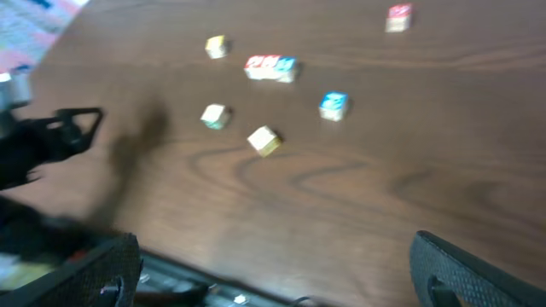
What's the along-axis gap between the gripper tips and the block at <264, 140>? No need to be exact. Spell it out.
Three hundred twenty-nine millimetres
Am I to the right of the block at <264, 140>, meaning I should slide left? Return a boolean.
True
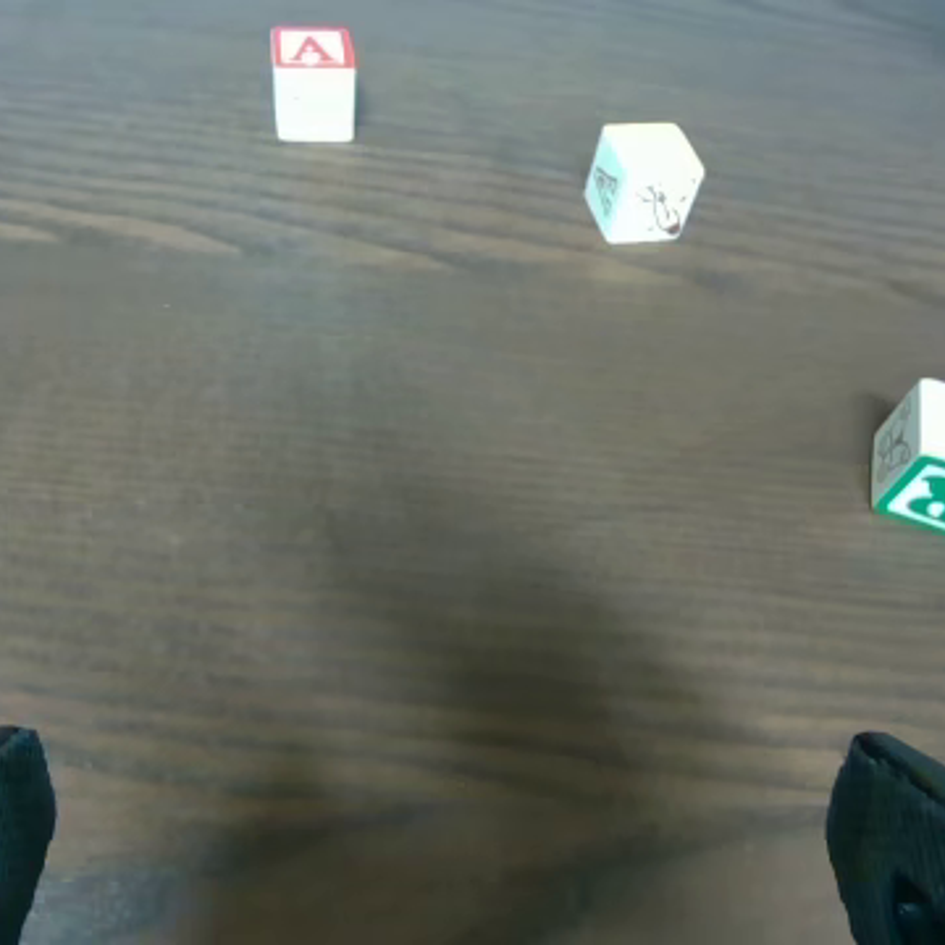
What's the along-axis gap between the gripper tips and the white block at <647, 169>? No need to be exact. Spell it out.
Two hundred forty-two millimetres
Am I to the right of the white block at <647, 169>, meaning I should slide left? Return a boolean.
False
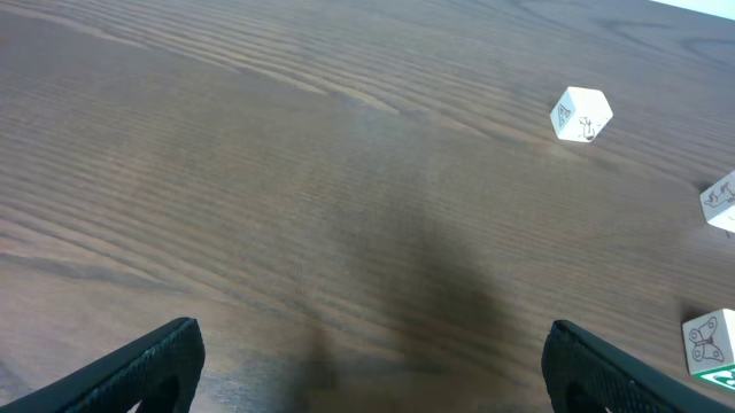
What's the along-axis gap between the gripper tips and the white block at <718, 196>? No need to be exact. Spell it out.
One hundred seventy-five millimetres
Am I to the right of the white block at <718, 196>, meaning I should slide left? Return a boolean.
False
